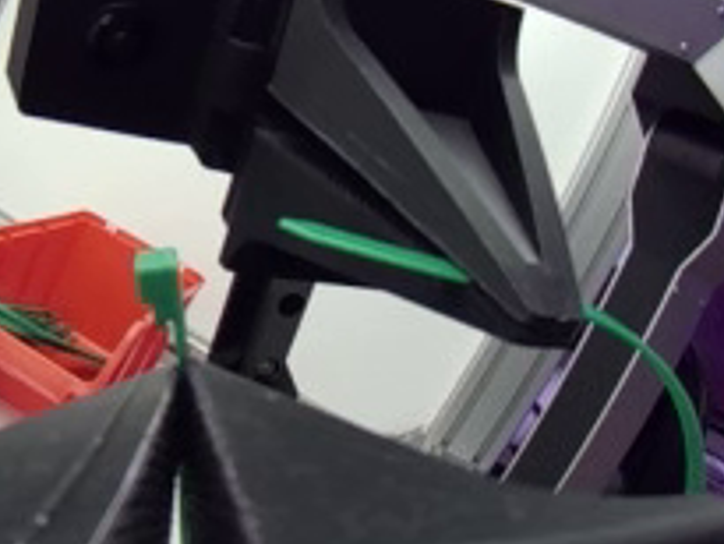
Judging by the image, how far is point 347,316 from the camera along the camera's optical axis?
86.6 centimetres

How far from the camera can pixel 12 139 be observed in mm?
882

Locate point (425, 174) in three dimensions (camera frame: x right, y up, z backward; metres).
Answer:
(0.010, 0.015, -0.122)

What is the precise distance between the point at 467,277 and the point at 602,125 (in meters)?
0.724

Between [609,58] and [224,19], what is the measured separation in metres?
0.712

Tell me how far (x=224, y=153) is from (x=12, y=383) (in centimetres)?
45.8

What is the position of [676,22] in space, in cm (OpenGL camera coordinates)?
(16.2, 11.6, -36.6)

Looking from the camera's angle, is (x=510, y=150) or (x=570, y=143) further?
(x=570, y=143)

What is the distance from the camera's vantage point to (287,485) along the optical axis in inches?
2.38

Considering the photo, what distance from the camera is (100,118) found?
0.572ft

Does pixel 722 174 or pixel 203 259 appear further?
pixel 203 259

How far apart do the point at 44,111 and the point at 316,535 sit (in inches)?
5.78

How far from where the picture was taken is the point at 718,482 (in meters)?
1.671

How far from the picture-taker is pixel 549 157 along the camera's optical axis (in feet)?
2.694

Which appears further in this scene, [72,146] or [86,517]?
[72,146]

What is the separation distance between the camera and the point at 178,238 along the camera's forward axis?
0.876 m

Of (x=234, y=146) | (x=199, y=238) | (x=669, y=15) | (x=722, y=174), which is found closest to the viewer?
(x=234, y=146)

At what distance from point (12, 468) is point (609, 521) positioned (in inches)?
1.75

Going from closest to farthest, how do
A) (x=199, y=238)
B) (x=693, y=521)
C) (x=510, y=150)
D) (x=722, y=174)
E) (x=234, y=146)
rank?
(x=693, y=521), (x=510, y=150), (x=234, y=146), (x=722, y=174), (x=199, y=238)

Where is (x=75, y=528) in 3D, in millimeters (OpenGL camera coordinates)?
(-18, -17, -49)

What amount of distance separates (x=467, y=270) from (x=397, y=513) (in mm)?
65

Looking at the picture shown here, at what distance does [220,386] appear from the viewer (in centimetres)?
9.4

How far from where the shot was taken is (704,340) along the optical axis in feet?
5.836
